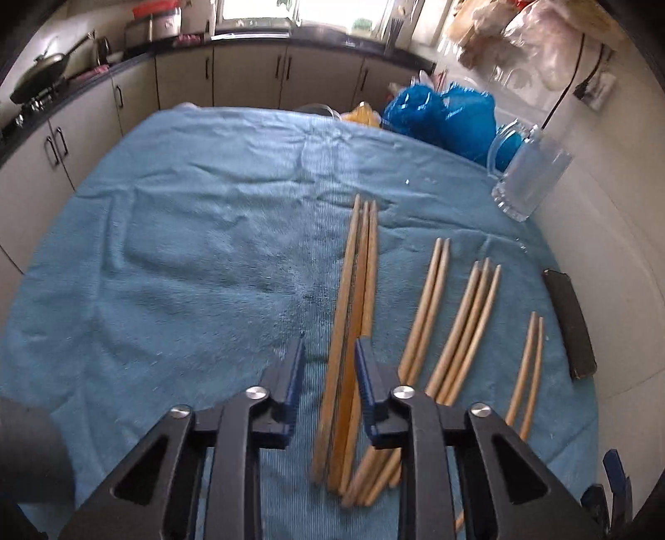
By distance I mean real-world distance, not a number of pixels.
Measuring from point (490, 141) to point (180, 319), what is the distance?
0.66 meters

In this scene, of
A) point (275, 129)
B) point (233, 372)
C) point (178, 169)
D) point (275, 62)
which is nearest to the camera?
point (233, 372)

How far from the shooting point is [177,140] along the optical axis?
10.19 inches

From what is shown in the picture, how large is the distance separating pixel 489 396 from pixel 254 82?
1.43 metres

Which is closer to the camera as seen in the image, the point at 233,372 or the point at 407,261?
the point at 233,372

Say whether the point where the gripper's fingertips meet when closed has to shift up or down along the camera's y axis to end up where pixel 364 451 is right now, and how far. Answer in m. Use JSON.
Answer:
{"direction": "down", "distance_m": 0.071}

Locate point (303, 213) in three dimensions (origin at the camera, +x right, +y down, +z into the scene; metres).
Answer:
(-0.024, -0.058, 0.223)

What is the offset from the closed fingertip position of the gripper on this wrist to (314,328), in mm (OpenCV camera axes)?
(-10, -1, 37)

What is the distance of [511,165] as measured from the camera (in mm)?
301

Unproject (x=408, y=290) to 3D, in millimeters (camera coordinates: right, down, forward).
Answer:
(64, 11, 201)

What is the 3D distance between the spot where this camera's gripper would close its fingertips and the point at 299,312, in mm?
47

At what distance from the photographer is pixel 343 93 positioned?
1034mm

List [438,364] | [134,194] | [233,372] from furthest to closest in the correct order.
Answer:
[134,194] > [438,364] > [233,372]

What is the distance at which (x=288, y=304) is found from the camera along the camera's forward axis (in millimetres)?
172

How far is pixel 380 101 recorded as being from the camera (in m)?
1.05

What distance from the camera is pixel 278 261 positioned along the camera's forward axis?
7.47 inches

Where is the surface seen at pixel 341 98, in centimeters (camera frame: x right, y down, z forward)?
(5.8, -90.2, 105.7)

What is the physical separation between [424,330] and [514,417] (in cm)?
12.2

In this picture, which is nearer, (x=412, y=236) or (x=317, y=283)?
(x=317, y=283)

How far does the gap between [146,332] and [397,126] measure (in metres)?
0.70

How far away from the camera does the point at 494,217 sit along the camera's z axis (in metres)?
0.31

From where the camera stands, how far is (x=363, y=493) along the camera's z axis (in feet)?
0.36

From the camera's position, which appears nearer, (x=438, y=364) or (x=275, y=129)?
(x=438, y=364)

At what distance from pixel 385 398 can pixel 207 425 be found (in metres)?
0.06

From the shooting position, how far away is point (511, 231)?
299mm

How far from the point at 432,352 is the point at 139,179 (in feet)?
1.10

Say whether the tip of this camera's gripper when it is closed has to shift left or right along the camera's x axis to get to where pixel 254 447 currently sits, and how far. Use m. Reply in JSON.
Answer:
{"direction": "left", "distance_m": 0.022}
